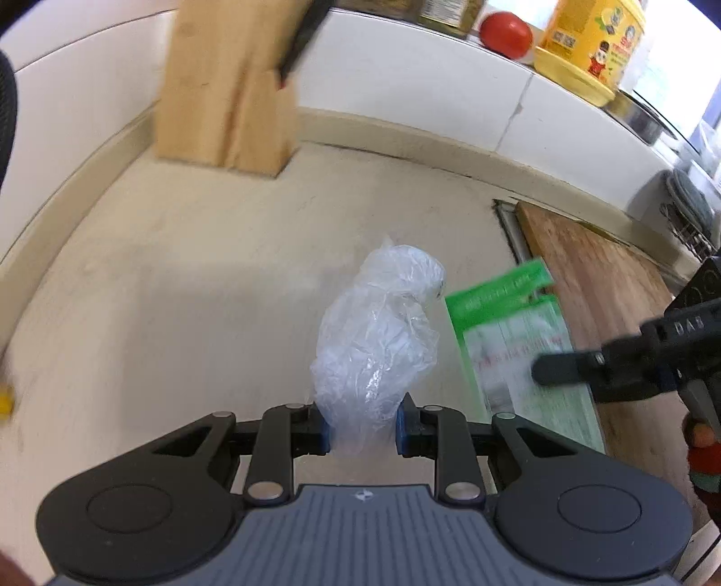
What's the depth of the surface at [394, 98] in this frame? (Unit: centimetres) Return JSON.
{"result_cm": 36}
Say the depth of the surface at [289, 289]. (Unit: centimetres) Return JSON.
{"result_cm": 26}
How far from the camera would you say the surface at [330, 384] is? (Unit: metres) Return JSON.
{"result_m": 0.11}
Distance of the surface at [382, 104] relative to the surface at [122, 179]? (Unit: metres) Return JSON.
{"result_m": 0.33}
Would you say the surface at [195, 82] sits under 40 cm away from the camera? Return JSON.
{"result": true}
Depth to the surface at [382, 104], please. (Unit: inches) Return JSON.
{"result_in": 14}
